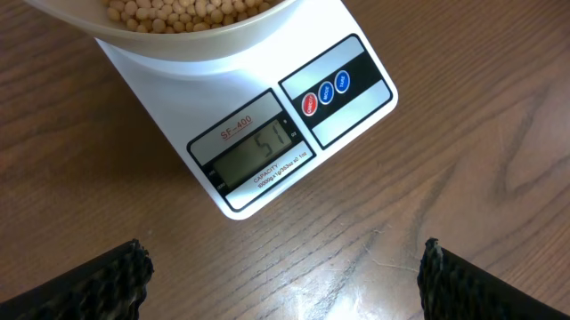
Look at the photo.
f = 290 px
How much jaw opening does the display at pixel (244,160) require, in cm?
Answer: 2.0 centimetres
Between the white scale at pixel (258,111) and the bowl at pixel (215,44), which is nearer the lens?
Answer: The bowl
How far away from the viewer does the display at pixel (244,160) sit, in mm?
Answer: 190 millimetres
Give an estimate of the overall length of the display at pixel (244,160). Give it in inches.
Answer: 2.0 inches
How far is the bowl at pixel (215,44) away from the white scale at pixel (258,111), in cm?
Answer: 7.5 centimetres
